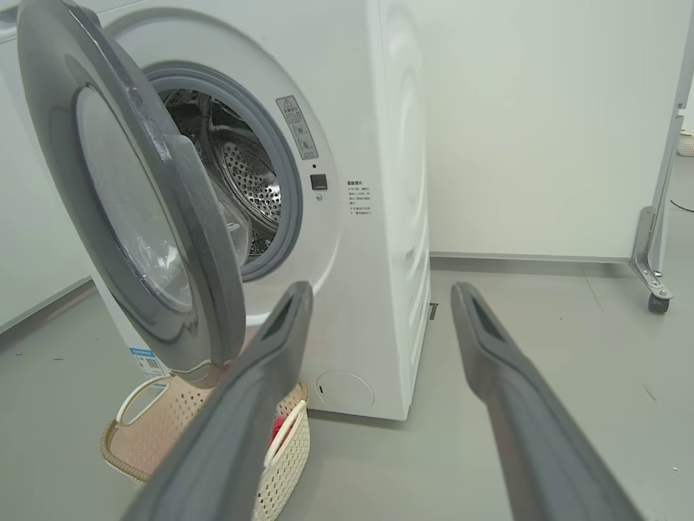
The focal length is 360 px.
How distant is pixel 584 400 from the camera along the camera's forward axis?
622 millimetres

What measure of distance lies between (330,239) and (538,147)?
68.0cm

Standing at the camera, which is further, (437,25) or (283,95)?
(437,25)

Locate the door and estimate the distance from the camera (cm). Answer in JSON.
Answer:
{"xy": [137, 210], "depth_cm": 59.3}

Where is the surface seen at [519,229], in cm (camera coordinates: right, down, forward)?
(49.4, -8.8, 99.6)

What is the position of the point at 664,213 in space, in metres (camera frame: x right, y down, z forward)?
(0.798, -0.122, 0.836)

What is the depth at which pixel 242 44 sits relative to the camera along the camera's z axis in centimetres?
44.9

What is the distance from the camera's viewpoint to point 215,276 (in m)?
0.320

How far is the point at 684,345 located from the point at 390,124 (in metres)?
0.804

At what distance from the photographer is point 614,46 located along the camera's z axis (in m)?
0.751

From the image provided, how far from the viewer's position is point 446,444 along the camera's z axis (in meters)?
0.589

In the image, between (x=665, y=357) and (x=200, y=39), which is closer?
(x=200, y=39)

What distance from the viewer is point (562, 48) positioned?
789mm

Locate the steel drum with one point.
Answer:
(246, 174)

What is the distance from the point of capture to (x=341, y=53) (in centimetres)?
41.4

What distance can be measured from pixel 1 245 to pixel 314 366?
1065 millimetres

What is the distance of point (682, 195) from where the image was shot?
1520 mm

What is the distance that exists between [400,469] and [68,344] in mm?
1077

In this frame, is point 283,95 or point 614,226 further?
point 614,226
